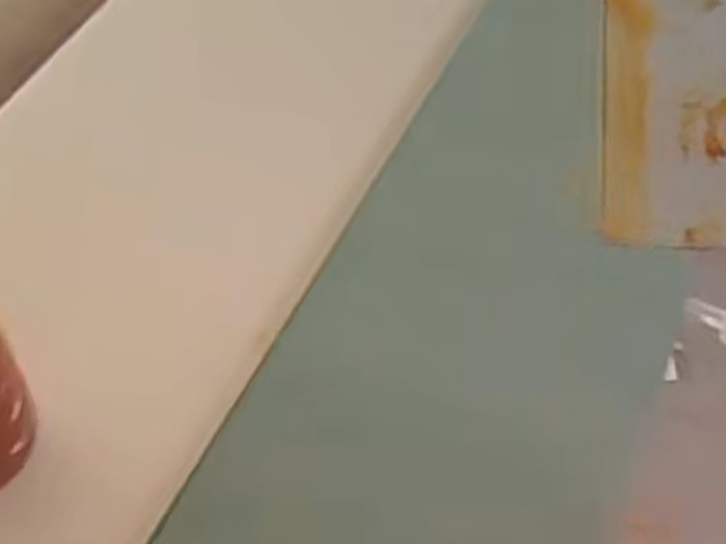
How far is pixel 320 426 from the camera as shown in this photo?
0.600 m

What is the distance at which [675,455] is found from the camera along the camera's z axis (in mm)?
1554

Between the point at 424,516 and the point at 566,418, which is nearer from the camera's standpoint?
the point at 424,516

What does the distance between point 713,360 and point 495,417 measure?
3.778 ft

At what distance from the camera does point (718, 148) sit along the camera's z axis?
482 millimetres

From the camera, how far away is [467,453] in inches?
24.21

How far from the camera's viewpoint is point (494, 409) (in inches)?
25.59

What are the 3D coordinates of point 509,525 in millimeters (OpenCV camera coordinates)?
(86, 147, 583)

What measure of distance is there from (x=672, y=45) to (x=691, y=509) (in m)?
1.142

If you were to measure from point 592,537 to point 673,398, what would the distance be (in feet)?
3.608

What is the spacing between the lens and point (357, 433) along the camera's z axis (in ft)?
1.986

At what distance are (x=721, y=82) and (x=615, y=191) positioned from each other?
80mm

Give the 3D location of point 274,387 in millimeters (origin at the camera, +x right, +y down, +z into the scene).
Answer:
(-52, 69, 605)

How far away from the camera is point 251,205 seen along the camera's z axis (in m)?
1.249

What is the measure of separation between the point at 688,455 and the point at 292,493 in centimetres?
113.6

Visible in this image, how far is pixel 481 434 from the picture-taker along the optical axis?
0.628 m

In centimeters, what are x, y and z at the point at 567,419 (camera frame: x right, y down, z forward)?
(13.3, 9.5, 63.9)

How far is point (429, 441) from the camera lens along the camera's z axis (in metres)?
0.618

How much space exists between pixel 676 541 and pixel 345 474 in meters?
1.027
